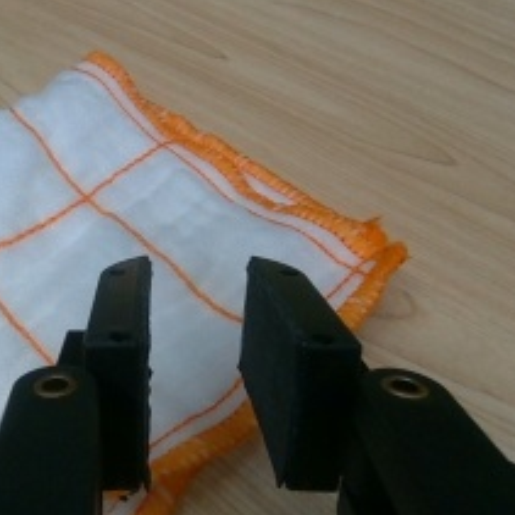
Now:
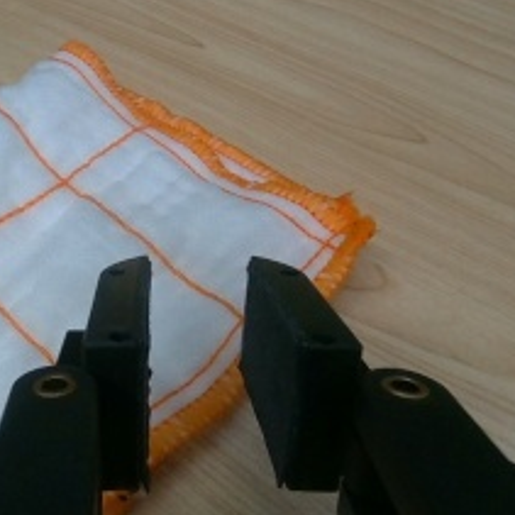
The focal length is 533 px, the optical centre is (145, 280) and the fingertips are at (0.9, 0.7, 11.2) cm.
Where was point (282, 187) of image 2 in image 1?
[310, 211]
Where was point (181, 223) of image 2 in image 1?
[207, 245]
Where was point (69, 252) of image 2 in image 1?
[91, 272]
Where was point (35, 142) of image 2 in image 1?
[57, 156]
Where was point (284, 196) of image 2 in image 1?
[312, 220]
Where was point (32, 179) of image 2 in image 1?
[54, 194]
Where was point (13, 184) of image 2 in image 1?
[34, 199]
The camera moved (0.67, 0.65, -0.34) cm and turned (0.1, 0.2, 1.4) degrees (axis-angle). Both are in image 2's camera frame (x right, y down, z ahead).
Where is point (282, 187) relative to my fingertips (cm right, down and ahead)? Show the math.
Match in image 1: (310, 211)
Lens distortion: small
Without the rotation = (310, 211) rotated by (-0.1, -0.2, -1.4) degrees = (306, 208)
Disparity in x = 306 - 282 = 24 px
Pixels from centre = 306 - 145 = 161 px
Depth = (focal length * move right - pixels from centre * move ahead) / disparity = (533 * 0.67 - 161 * (-0.34)) / 24 = (357.11 - (-54.74)) / 24 = 411.85 / 24 = 17.2 cm
Right of the camera = (x - centre x) * depth / focal length = (282 - 145) * 17.2 / 533 = 4.4 cm
Down from the camera = (y - centre y) * depth / focal length = (187 - 280) * 17.2 / 533 = -3.0 cm
From the fingertips = (right, down, depth) - fingertips = (4.4, -3.0, 17.2) - (0.9, 0.7, 11.2) = (3.5, -3.7, 6.0) cm
Would closing now pinch that exact spot? no
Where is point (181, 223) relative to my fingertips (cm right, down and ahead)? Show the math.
Match in image 1: (207, 245)
Lens distortion: small
Without the rotation = (207, 245) rotated by (-0.1, -0.2, -1.4) degrees = (204, 244)
Disparity in x = 204 - 181 = 23 px
Pixels from centre = 204 - 145 = 59 px
Depth = (focal length * move right - pixels from centre * move ahead) / disparity = (533 * 0.67 - 59 * (-0.34)) / 23 = (357.11 - (-20.06)) / 23 = 377.17 / 23 = 16.4 cm
Right of the camera = (x - centre x) * depth / focal length = (181 - 145) * 16.4 / 533 = 1.1 cm
Down from the camera = (y - centre y) * depth / focal length = (223 - 280) * 16.4 / 533 = -1.8 cm
From the fingertips = (right, down, depth) - fingertips = (1.1, -1.8, 16.4) - (0.9, 0.7, 11.2) = (0.2, -2.5, 5.2) cm
Would closing now pinch that exact spot? no
